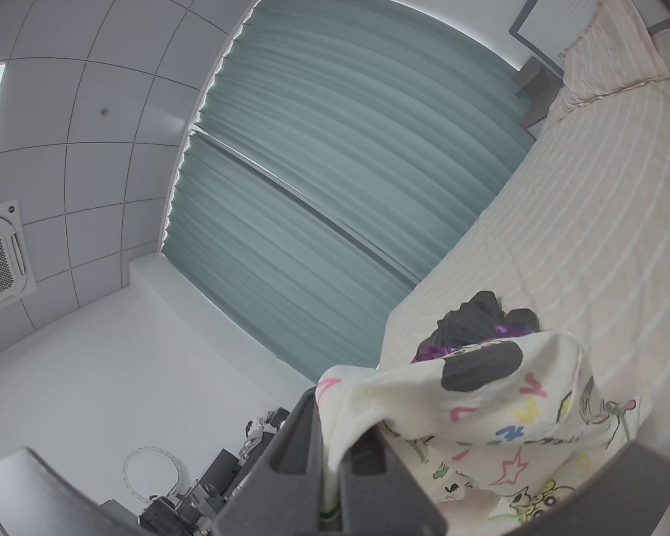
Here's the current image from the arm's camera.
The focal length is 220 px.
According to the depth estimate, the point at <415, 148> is 1.33 metres from the camera.
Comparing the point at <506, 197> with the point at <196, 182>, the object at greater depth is the point at <196, 182>.
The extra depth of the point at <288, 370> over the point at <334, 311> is 0.32 metres.
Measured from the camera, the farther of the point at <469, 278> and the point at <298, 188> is the point at <298, 188>.
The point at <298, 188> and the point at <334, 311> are 1.06 metres apart.
